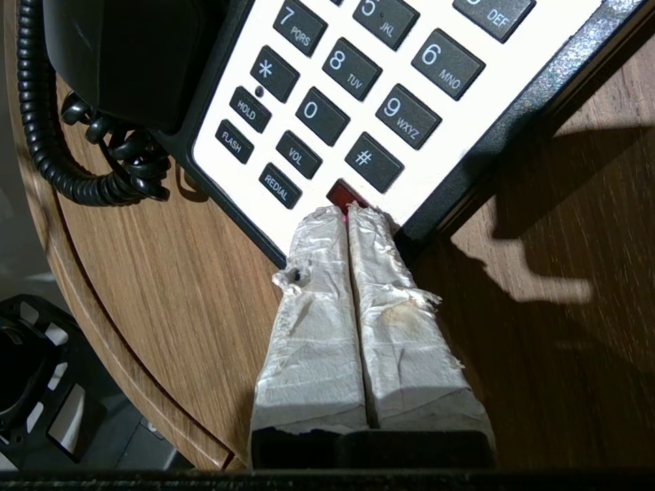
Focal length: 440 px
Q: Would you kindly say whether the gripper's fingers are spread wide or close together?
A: The fingers are close together, nearly shut.
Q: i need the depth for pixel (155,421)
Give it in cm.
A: The distance between the camera and pixel (155,421) comes out to 22.2 cm.
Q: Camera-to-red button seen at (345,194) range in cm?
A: Seen from the camera, the red button seen at (345,194) lies at a depth of 12.5 cm.
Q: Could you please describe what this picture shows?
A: A gripper with two fingers wrapped in worn white tape reaches toward a red button on a black and white desk phone, which sits on a wooden table.
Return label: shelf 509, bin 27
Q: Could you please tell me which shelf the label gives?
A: Shelf 509
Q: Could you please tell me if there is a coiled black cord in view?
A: Yes, a coiled black cord is at the upper left.
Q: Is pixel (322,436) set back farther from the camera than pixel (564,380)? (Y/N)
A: N.
